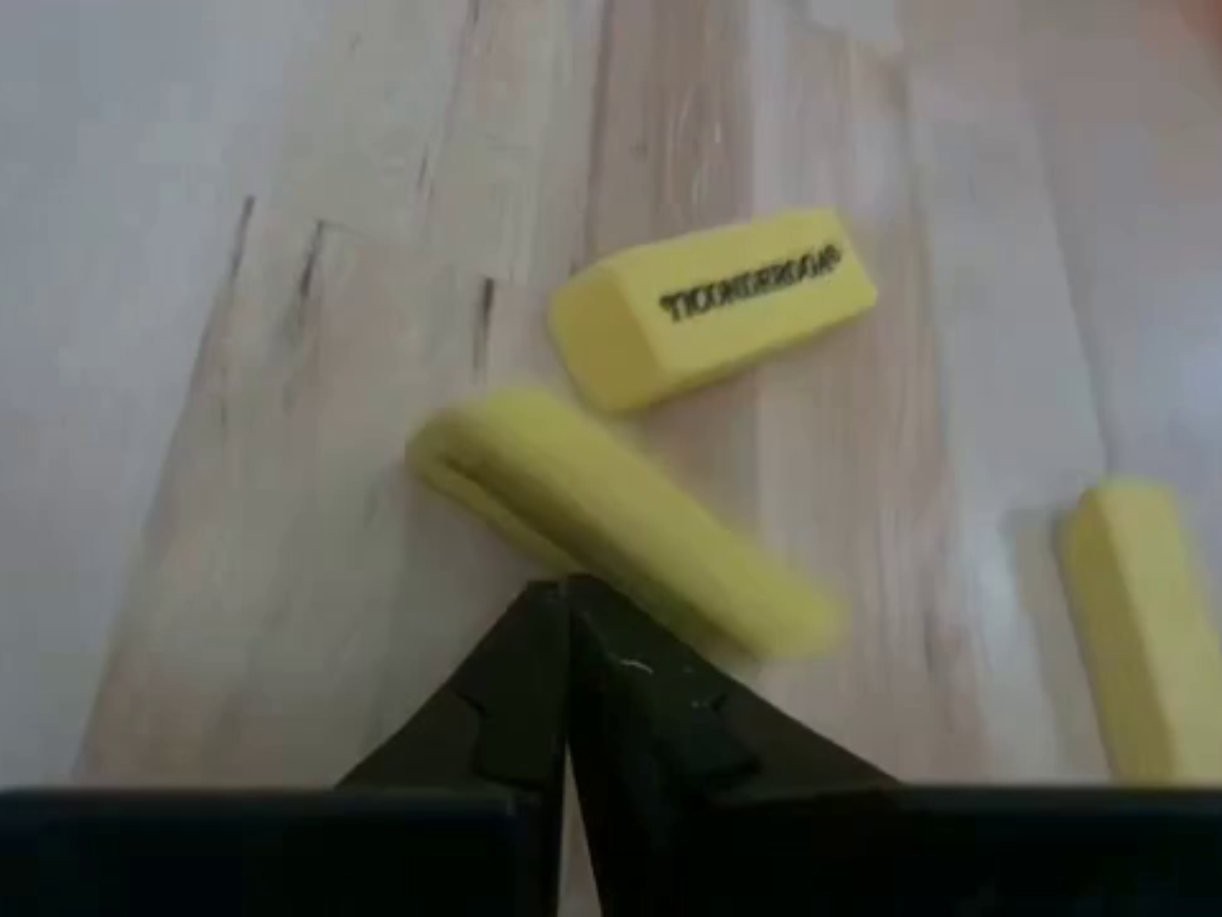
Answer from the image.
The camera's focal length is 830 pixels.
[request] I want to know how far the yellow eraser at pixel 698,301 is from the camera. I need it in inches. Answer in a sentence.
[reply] From the viewpoint of this photo, the yellow eraser at pixel 698,301 is 5.1in away.
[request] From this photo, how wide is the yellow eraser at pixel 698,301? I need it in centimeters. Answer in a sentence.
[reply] The span of the yellow eraser at pixel 698,301 from edge to edge is 2.3cm.
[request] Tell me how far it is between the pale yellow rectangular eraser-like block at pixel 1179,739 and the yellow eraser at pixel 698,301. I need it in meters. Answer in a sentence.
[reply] A string stretched from the pale yellow rectangular eraser-like block at pixel 1179,739 to the yellow eraser at pixel 698,301 would measure 0.110m.
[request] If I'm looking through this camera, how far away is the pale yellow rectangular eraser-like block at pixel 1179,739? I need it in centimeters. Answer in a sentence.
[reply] The depth of the pale yellow rectangular eraser-like block at pixel 1179,739 is 13.7cm.
